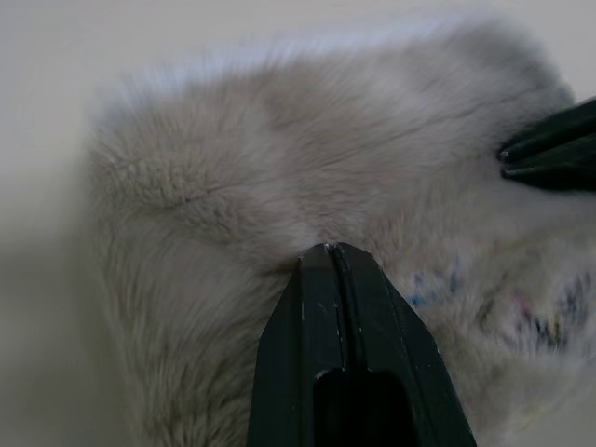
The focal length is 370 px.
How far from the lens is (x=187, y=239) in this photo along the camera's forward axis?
3.42 inches

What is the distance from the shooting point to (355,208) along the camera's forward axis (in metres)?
0.10

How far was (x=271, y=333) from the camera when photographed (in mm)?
66

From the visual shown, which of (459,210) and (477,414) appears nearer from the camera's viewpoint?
(477,414)

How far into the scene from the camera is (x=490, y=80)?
0.438ft

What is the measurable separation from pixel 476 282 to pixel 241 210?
0.06 metres

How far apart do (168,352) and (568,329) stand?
90 mm

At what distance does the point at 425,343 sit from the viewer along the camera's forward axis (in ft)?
0.21

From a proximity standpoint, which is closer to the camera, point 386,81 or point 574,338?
point 574,338

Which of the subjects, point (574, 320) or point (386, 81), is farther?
point (386, 81)

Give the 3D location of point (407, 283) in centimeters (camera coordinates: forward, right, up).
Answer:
(9.0, 2.7, -1.4)

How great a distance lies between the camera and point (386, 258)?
9.4 cm

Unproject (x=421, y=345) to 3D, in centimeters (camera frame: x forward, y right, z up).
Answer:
(6.4, 2.1, -2.1)

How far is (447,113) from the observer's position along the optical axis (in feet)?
0.40

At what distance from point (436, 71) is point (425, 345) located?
4.07 inches

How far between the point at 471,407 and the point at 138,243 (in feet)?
0.27

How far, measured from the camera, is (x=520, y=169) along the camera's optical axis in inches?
4.56

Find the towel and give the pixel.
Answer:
(280, 158)
